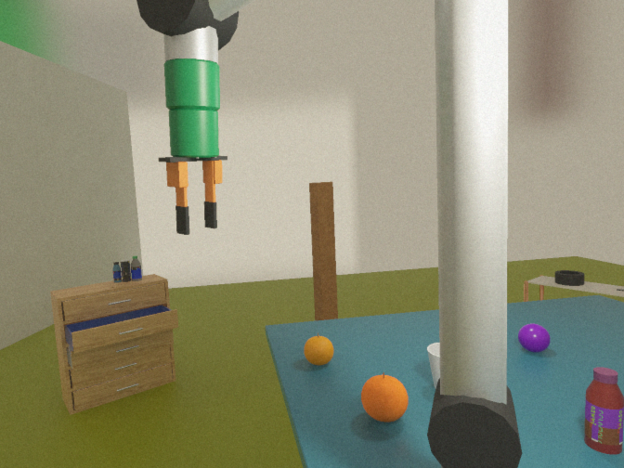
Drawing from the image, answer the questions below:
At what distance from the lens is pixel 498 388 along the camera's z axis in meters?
0.475

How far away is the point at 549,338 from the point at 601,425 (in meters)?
0.384

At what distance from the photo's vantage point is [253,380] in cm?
263.8

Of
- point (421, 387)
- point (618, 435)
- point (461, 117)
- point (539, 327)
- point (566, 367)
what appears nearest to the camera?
point (461, 117)

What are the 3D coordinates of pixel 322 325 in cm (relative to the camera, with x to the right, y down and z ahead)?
(3.0, 27.7, 129.9)

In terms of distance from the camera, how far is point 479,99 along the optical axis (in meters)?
0.437

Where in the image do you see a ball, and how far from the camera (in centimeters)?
(534,338), 104.0 centimeters

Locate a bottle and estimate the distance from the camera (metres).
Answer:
[604, 412], 0.678 metres

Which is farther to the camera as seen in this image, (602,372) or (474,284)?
(602,372)

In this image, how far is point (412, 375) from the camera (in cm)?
95.5

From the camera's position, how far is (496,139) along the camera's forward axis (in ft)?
1.455

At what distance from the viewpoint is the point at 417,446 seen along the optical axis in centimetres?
70.4

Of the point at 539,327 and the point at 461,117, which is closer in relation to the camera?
the point at 461,117

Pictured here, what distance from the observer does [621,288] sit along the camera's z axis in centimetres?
195.3

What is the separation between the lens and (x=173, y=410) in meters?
2.287

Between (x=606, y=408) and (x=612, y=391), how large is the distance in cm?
2.6

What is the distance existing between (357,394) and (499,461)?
0.439 metres

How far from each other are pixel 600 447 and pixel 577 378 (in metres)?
0.268

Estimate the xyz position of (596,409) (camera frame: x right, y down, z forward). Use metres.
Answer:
(0.429, 0.267, 0.685)
